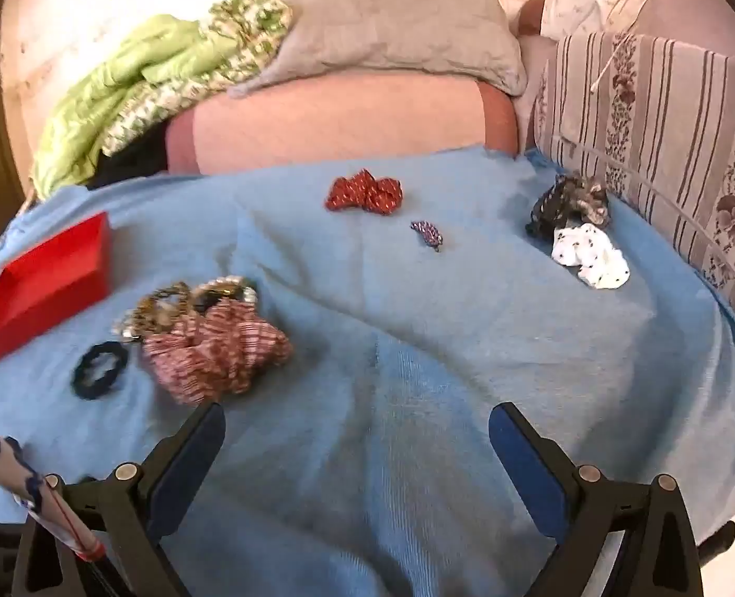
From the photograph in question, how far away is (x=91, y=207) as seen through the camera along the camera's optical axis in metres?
0.462

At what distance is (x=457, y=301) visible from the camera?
0.243 meters

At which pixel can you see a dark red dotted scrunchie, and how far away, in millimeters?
(363,194), 356 millimeters

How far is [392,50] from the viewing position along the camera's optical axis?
52.6 cm

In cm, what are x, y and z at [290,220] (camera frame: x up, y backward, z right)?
(9.2, -36.3, -9.0)

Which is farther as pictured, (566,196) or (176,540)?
(566,196)

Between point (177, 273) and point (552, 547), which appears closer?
point (552, 547)

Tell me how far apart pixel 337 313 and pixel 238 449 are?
4.62 inches

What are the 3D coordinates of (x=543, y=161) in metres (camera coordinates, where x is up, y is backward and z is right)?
(0.298, -0.573, 0.382)

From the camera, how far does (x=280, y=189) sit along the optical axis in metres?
0.450

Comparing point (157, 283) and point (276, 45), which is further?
point (276, 45)

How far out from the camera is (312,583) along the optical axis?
3.67 inches

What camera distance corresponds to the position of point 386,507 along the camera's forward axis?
0.122 meters

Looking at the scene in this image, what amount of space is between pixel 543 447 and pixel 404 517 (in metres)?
0.078

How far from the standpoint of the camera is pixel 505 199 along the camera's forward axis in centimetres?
40.4

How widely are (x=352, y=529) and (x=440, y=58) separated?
2.547ft

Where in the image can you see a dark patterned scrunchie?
(570, 207)

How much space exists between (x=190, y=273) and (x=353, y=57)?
55.2 centimetres

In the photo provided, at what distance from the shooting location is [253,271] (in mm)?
283
